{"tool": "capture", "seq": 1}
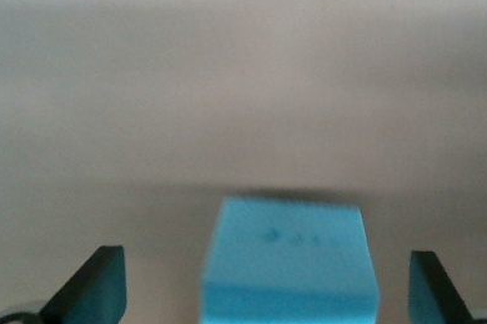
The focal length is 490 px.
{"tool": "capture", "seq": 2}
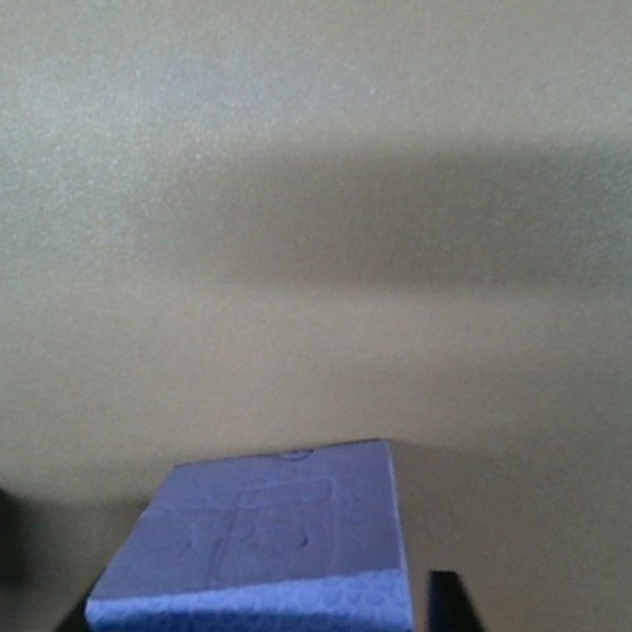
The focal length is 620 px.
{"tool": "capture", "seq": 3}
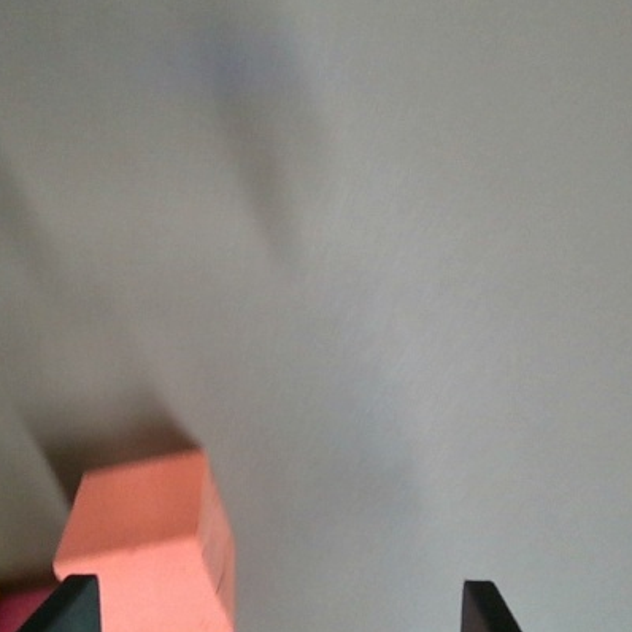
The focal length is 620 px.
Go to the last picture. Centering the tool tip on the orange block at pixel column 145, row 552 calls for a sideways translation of 0.06 metres left.
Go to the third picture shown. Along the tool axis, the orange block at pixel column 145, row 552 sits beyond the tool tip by 0.07 metres.
